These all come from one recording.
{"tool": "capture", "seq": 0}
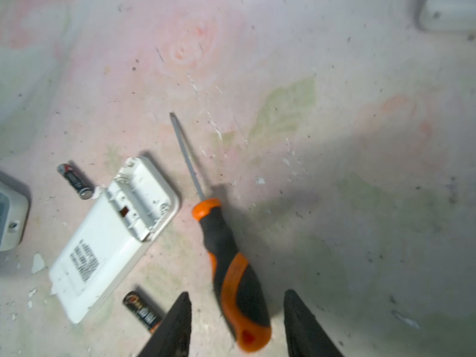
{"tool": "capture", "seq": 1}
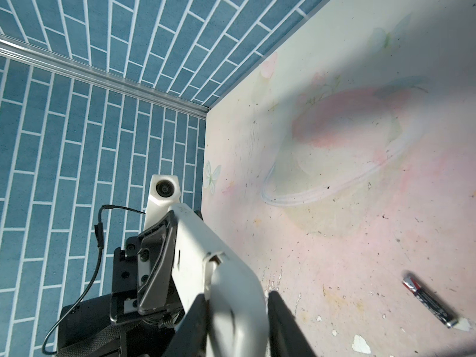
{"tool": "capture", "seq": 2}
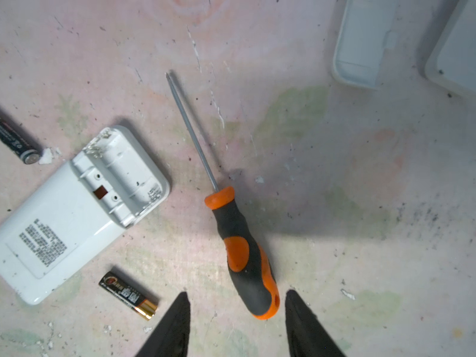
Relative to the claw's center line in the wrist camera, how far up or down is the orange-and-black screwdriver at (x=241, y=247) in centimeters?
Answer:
About 0.4cm up.
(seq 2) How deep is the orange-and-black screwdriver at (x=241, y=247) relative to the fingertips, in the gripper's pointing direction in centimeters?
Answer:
3.0cm along the approach axis.
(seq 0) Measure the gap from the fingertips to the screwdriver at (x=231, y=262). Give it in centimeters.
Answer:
Close to 2.1cm.
